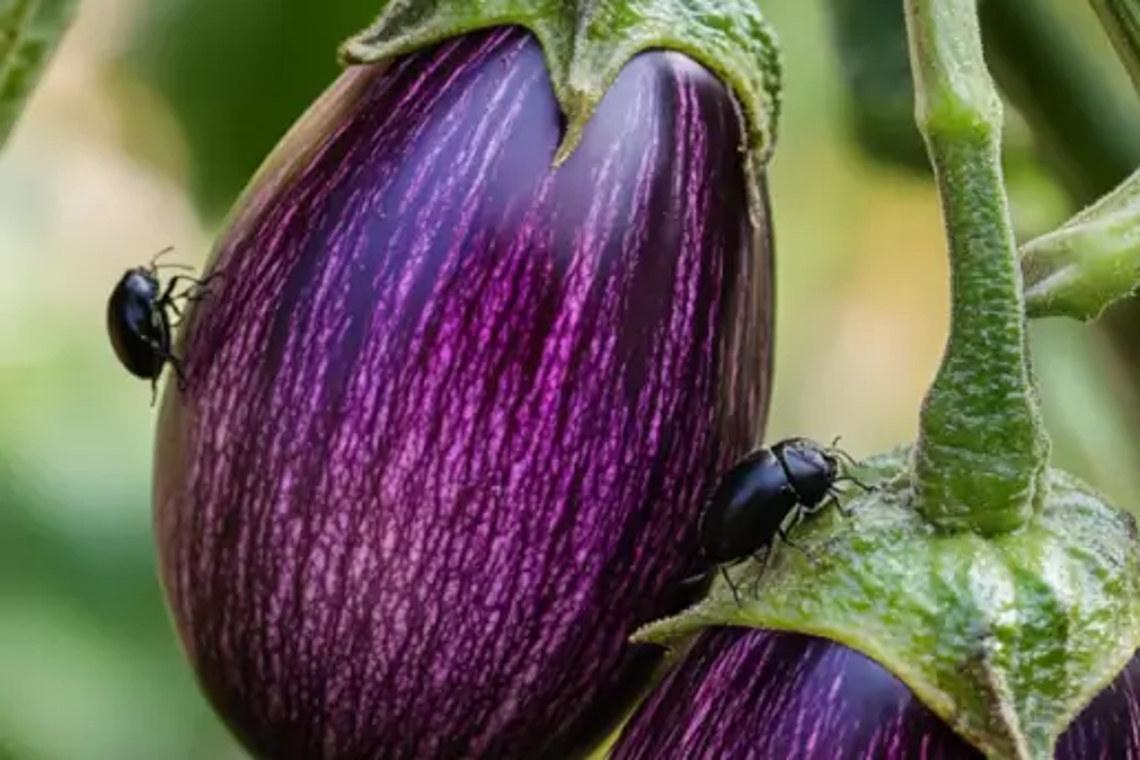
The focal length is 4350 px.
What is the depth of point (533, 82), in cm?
44.8
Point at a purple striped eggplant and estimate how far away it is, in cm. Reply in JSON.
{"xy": [462, 416], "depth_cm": 43.4}
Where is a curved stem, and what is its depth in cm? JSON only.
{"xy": [970, 186], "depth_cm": 40.0}
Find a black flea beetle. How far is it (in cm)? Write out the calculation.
Pixel: (767, 500)
Edges: (699, 551), (834, 447)
Size in pixels = √((834 − 699)² + (551 − 447)²) = 170 px
Real size ≈ 1.7 cm
Distance from the camera = focal length × real size / size in pixels = 4350 × 1.7 / 170 = 43.5 cm
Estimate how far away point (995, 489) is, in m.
0.42
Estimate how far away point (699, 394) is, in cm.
44.4
